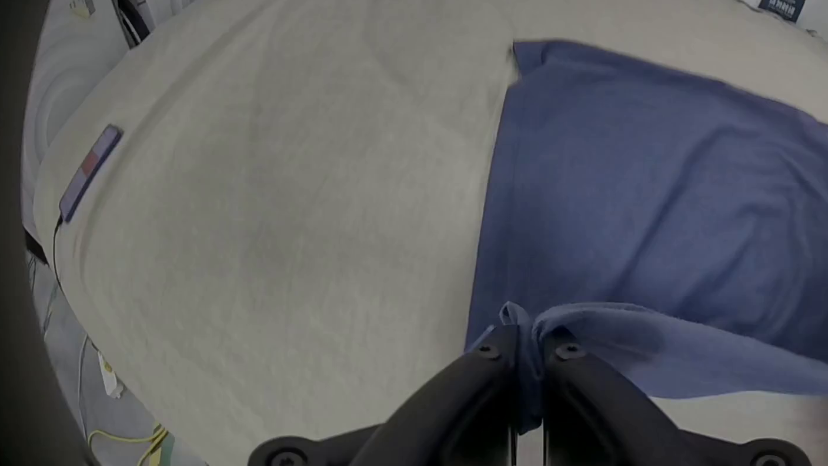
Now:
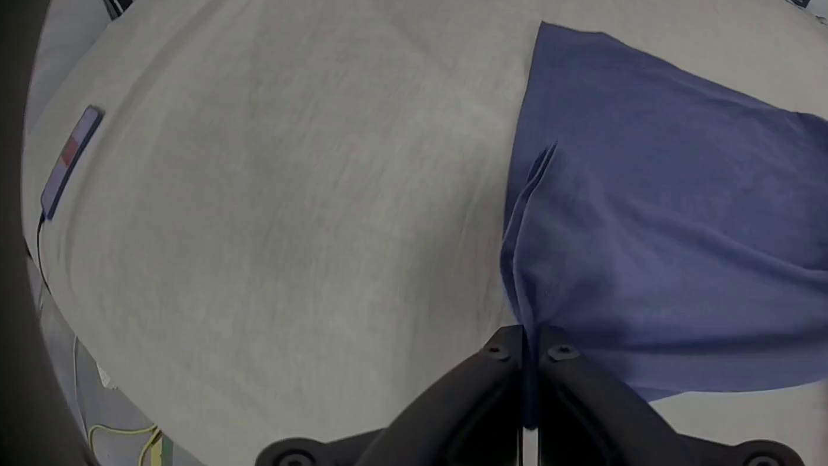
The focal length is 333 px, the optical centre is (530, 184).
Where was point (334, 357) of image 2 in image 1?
[300, 340]
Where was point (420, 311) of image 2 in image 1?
[376, 303]
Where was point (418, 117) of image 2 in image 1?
[390, 139]
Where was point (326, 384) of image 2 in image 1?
[292, 363]
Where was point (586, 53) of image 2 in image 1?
[549, 78]
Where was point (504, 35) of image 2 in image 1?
[474, 65]
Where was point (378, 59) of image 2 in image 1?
[361, 90]
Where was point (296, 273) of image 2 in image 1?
[277, 269]
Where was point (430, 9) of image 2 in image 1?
[411, 45]
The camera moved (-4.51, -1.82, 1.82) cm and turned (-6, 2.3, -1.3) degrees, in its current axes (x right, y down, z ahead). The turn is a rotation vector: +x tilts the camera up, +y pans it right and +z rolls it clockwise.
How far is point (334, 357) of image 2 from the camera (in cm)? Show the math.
In image 1: (300, 340)
Lens distortion: too large to triangulate
Estimated depth ≈ 14.9 cm
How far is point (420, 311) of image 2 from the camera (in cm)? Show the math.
In image 1: (376, 303)
Lens distortion: too large to triangulate
Estimated depth ≈ 17.4 cm
